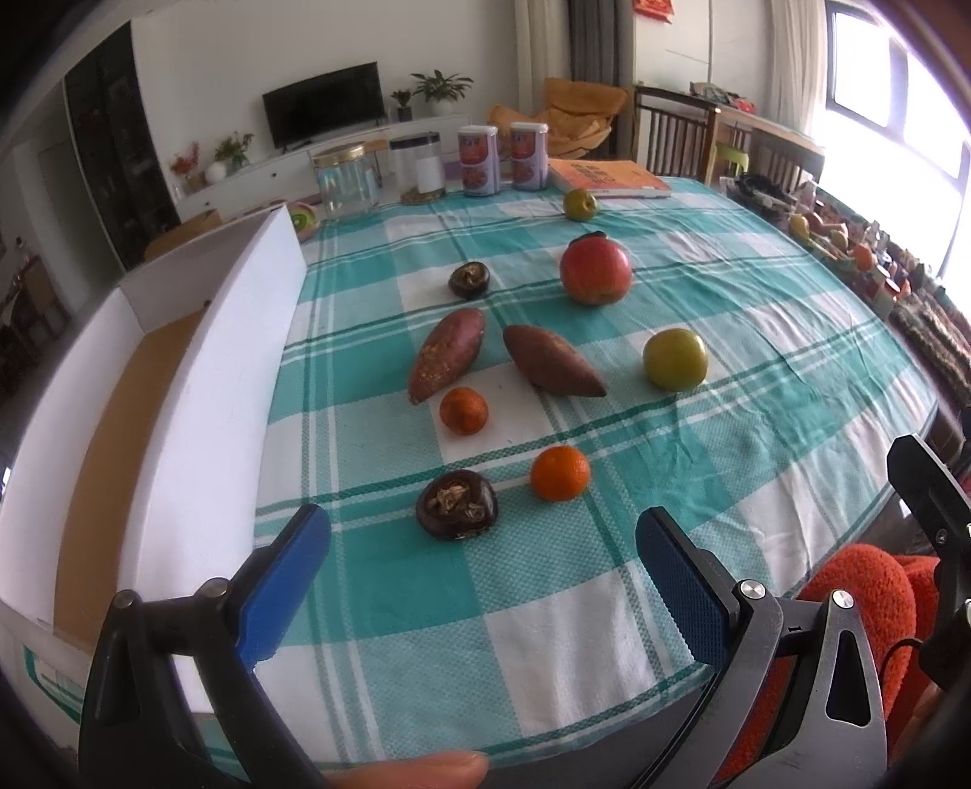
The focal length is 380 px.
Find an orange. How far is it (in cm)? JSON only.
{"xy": [561, 470], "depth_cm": 20.5}
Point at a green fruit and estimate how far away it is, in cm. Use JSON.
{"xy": [675, 357], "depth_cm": 24.3}
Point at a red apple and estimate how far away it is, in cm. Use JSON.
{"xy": [595, 269], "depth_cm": 29.8}
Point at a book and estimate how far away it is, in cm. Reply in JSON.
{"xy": [605, 179], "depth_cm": 54.0}
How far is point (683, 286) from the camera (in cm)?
36.2
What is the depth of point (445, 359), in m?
0.264
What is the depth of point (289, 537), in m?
0.089
